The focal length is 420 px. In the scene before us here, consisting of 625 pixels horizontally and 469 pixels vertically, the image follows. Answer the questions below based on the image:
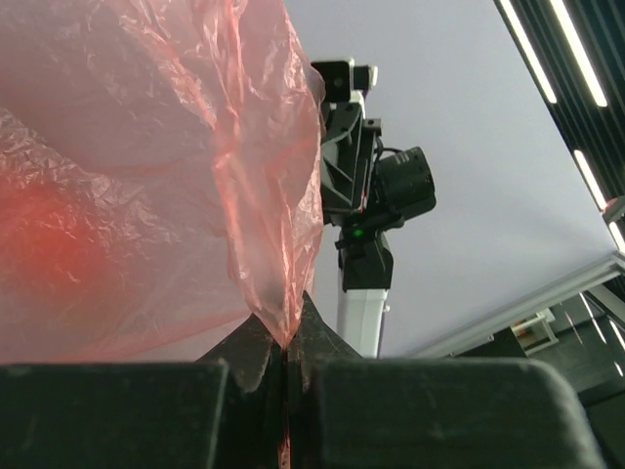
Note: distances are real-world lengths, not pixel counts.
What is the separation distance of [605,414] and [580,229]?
4.19m

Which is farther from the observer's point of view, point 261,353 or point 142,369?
point 261,353

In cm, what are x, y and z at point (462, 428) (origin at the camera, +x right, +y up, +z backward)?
(1.1, -1.4, -3.1)

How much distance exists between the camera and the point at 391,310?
926mm

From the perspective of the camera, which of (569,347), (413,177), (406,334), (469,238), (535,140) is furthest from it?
(569,347)

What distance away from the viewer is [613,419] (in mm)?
3944

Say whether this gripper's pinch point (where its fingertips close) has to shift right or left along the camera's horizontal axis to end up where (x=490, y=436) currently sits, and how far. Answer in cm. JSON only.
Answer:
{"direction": "right", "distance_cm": 2.3}

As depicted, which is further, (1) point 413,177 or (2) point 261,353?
(1) point 413,177

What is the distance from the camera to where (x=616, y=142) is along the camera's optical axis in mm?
3091

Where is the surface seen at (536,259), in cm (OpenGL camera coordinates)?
(45.0, -5.0, -86.7)

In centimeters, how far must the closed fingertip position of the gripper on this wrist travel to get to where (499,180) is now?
77.1

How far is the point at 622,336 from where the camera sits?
14.218 feet

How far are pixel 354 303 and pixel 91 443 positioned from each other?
1.616 feet

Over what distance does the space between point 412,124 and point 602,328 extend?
503.0cm

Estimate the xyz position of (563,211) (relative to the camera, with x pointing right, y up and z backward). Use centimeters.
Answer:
(48.3, 4.4, -83.2)

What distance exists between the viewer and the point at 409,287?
903mm

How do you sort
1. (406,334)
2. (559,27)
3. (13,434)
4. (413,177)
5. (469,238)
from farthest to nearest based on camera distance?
(559,27) → (406,334) → (469,238) → (413,177) → (13,434)

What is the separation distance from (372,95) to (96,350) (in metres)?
0.70

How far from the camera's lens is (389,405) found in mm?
32

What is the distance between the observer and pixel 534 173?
81.0cm

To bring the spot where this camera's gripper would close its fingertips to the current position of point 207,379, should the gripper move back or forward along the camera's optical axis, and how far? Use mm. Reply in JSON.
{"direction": "back", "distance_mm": 115}

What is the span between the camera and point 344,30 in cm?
73.8

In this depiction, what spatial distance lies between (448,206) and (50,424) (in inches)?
33.92

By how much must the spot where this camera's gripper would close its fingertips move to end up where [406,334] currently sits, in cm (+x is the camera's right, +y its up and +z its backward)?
(21.7, -20.3, -79.4)

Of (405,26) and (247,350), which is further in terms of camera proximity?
(405,26)

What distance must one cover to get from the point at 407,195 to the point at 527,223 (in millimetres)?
499

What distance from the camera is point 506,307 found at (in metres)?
0.91
